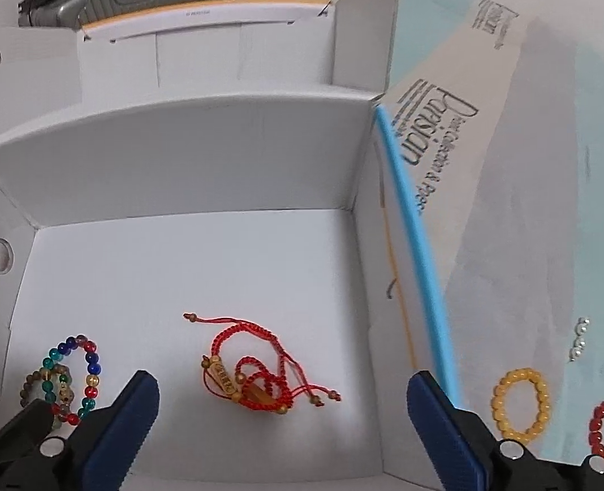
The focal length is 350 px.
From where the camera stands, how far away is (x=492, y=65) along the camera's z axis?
1.740 ft

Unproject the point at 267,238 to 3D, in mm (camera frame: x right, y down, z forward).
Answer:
(-29, -6, 295)

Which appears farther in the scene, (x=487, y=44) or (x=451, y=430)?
(x=487, y=44)

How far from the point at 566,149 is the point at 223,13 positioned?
53.5 centimetres

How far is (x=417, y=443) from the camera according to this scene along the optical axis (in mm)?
152

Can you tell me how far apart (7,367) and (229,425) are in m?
0.220

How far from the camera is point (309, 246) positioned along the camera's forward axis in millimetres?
292

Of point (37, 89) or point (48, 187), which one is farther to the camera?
point (37, 89)

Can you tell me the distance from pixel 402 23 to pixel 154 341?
0.698 metres

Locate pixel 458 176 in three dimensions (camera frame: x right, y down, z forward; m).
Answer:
(0.174, -0.080, 0.357)

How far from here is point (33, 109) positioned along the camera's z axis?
278 millimetres

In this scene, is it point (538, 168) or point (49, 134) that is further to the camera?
point (538, 168)

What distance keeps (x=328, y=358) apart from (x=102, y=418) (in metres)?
0.188

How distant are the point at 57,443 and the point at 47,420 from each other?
0.233 feet

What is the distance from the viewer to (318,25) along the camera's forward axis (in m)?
0.381

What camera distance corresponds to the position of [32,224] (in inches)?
11.21

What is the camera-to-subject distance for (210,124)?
0.746 ft

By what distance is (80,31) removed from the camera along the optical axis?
0.339m

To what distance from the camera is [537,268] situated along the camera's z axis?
0.984 feet

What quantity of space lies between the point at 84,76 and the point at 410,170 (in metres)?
0.439

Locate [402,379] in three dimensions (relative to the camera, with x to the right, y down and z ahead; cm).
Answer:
(5.6, 7.2, 17.6)

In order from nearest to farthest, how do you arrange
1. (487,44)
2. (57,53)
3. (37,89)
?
(37,89)
(57,53)
(487,44)

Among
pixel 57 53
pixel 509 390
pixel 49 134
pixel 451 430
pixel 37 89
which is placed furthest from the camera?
pixel 57 53
